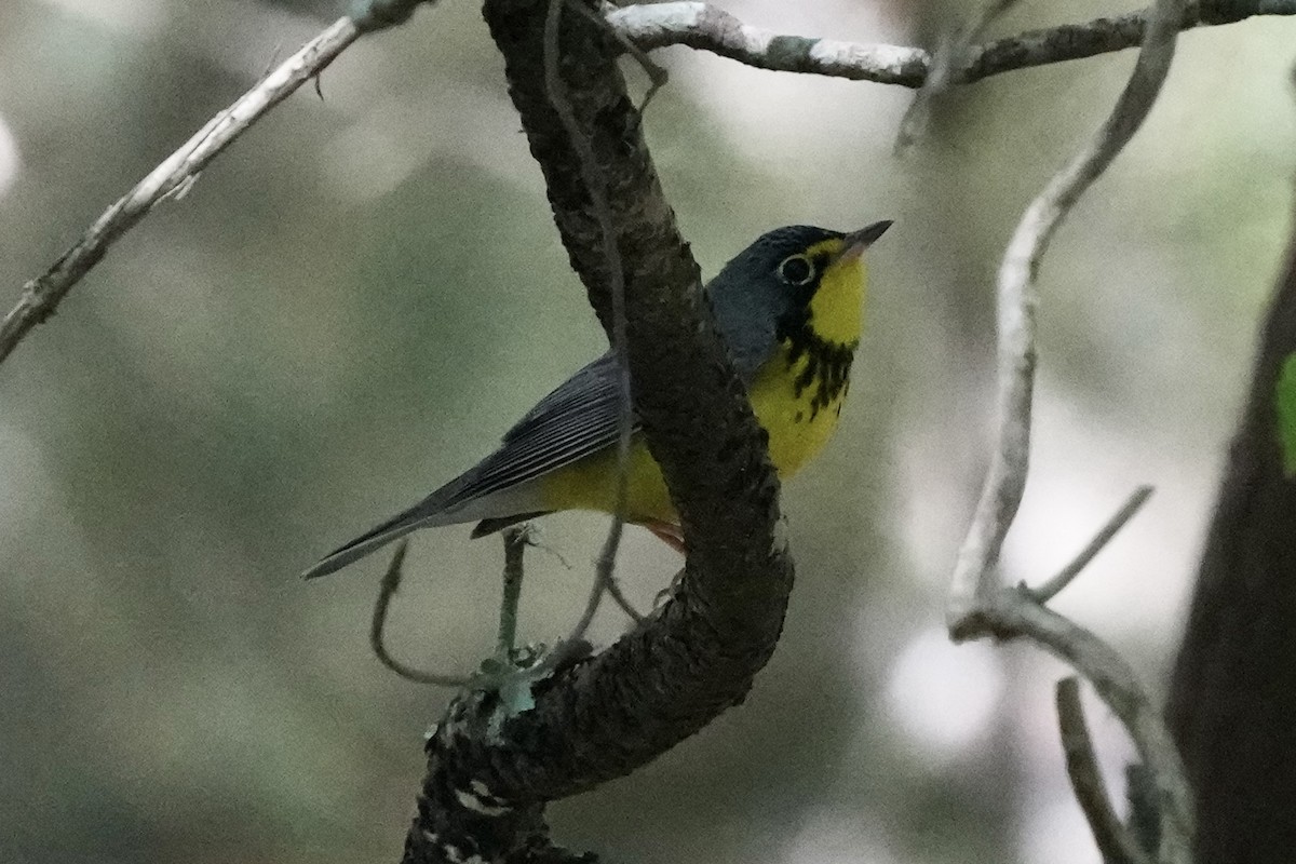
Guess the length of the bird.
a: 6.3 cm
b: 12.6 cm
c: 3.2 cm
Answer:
b
